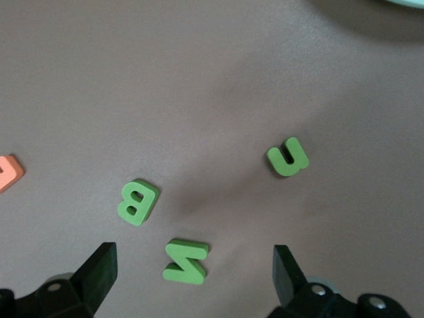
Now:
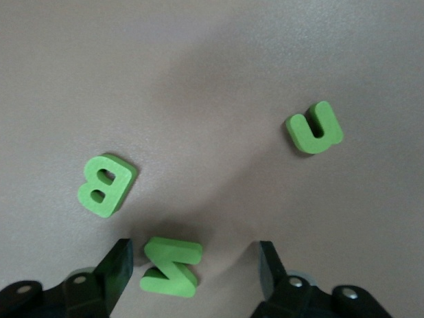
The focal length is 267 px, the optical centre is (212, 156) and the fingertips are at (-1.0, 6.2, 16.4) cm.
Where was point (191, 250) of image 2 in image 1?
[199, 249]
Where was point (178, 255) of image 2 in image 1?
[189, 252]
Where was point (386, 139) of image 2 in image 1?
[343, 163]
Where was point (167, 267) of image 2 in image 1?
[182, 262]
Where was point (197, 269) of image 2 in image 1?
[205, 263]
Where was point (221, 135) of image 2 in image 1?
[219, 163]
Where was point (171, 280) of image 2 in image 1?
[186, 272]
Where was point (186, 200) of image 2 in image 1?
[195, 212]
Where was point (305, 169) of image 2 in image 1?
[283, 187]
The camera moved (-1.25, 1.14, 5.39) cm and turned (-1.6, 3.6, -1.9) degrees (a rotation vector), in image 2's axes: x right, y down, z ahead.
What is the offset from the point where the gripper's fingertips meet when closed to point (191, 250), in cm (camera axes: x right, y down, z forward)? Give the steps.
Same point in image 1: (199, 249)
Lens distortion: small, but the parallax is too slight for a reliable depth
Depth ≈ 14.6 cm
Right of the camera = (x - centre x) × depth / focal length = (191 - 212) × 14.6 / 267 = -1.1 cm
Down from the camera = (y - centre y) × depth / focal length = (250 - 156) × 14.6 / 267 = 5.1 cm
Offset = (right, down, depth) - fingertips = (-1.1, 5.1, 14.6) - (-1.0, 6.2, 16.4) = (-0.1, -1.1, -1.8) cm
Between the fingers? maybe
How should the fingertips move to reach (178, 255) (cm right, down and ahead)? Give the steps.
Same point in image 1: (189, 252)
Lens distortion: small
Without the rotation = (189, 252) rotated by (1.6, -3.6, 1.9) degrees = (169, 243)
Shift in y = 243 - 255 = -12 px
Pixels from centre = 243 - 156 = 87 px
Depth = (focal length × move down - pixels from centre × move ahead) / shift = (267 × 1.14 - 87 × 5.39) / (-12) = (304.38 - 468.93) / (-12) = -164.55 / (-12) = 13.7 cm
Right of the camera = (x - centre x) × depth / focal length = (178 - 212) × 13.7 / 267 = -1.7 cm
Down from the camera = (y - centre y) × depth / focal length = (255 - 156) × 13.7 / 267 = 5.1 cm
Offset = (right, down, depth) - fingertips = (-1.7, 5.1, 13.7) - (-1.0, 6.2, 16.4) = (-0.7, -1.1, -2.7) cm
Between the fingers? maybe
